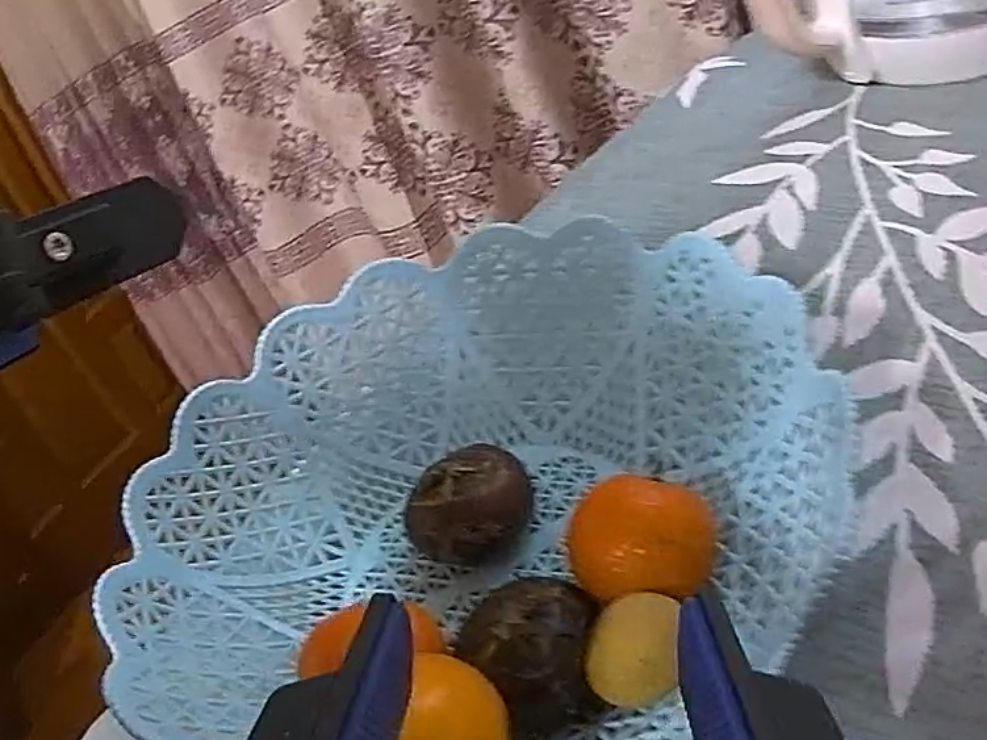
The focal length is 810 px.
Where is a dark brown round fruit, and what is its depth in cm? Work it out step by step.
Location: (527, 638)
Edge pixels: (498, 588), (586, 722)
Size in the image = √((586 - 498)² + (722 - 588)²) = 160 px
Actual size ≈ 4.1 cm
Distance = focal length × actual size / size in the image = 810 × 4.1 / 160 = 20.8 cm
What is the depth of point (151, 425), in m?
1.720
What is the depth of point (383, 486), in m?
0.284
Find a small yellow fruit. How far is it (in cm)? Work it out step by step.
Location: (630, 652)
Edge pixels: (630, 710), (632, 593)
Size in the image = √((632 - 630)² + (710 - 593)²) = 117 px
Actual size ≈ 2.8 cm
Distance = focal length × actual size / size in the image = 810 × 2.8 / 117 = 19.4 cm
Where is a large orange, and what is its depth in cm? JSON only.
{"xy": [442, 738], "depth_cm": 15.6}
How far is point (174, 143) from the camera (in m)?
1.273
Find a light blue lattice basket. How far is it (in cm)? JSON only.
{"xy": [288, 460], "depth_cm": 27.6}
